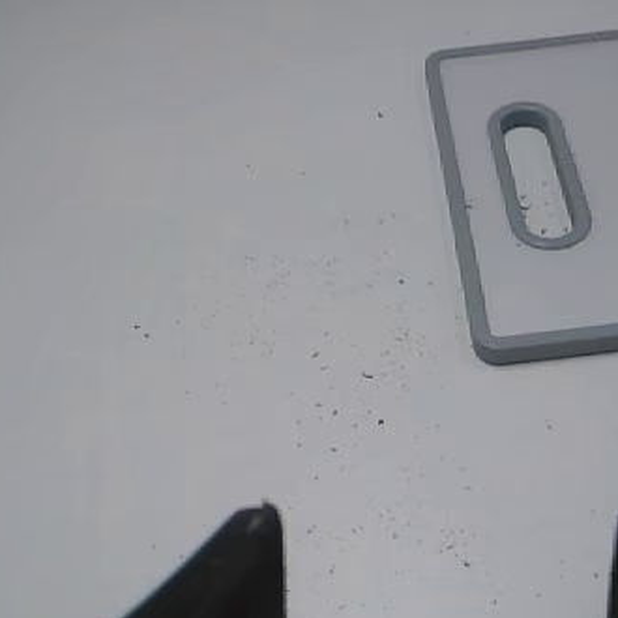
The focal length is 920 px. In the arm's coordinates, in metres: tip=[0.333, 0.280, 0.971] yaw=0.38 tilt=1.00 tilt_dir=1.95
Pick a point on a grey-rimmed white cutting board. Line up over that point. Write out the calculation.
Grey-rimmed white cutting board: at (613, 313)
Where the gripper would land: below the image
Offset right in the image ≈ 0.079 m
Offset up in the image ≈ 0.210 m
Image right, in the arm's axes = (cos(yaw), sin(yaw)) = (cos(0.38), sin(0.38)) = (0.929, 0.371)
Image up, in the arm's axes = (-sin(yaw), cos(yaw)) = (-0.371, 0.929)
Move = offset right * image right + offset up * image up = 0.079 * (0.929, 0.371) + 0.210 * (-0.371, 0.929) = (-0.005, 0.224) m
Target = tip + move = (0.333, 0.280) + (-0.005, 0.224) = (0.328, 0.504) m
Length of the move = sqrt((-0.005)^2 + 0.224^2) = 0.224 m
Lined up before moving (within 0.02 m)? 0.224 >= 0.02, so no
